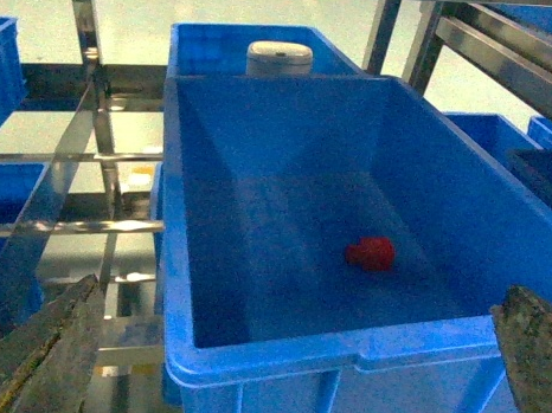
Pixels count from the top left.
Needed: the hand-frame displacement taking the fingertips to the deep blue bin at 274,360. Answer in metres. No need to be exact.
left 0.00, down 0.16, forward 0.11
